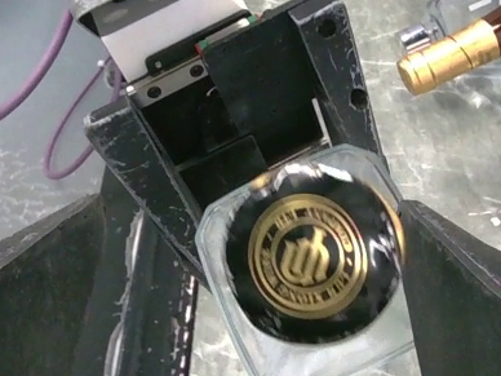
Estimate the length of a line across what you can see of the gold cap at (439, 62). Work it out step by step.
True span ≈ 6.5 cm
Endpoints: (403, 80), (495, 36)
Span in the image = √((495 - 403)² + (80 - 36)²) = 102 px
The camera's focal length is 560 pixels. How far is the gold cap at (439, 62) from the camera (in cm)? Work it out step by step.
Depth = focal length × true span / span in the image = 560 × 6.5 / 102 = 35.7 cm
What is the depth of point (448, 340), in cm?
10.3
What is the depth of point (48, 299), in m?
0.110
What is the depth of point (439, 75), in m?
0.373
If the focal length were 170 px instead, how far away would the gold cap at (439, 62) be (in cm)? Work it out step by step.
Depth = focal length × true span / span in the image = 170 × 6.5 / 102 = 10.8 cm
